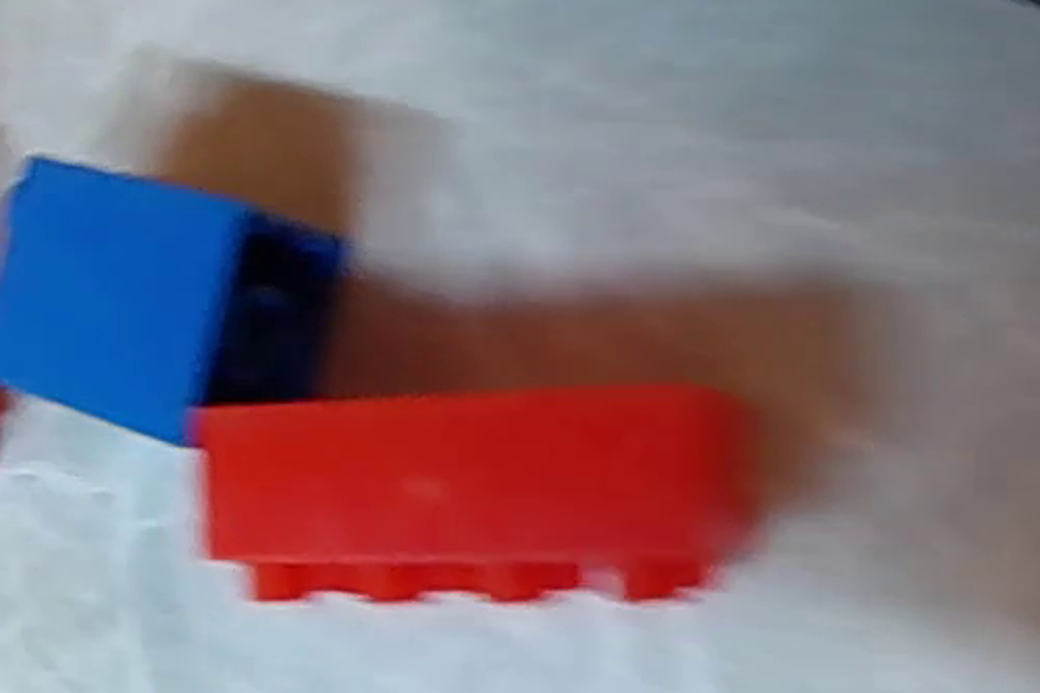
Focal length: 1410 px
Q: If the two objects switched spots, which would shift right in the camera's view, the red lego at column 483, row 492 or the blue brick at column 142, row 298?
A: the blue brick
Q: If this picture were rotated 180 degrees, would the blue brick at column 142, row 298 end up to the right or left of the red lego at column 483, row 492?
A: right
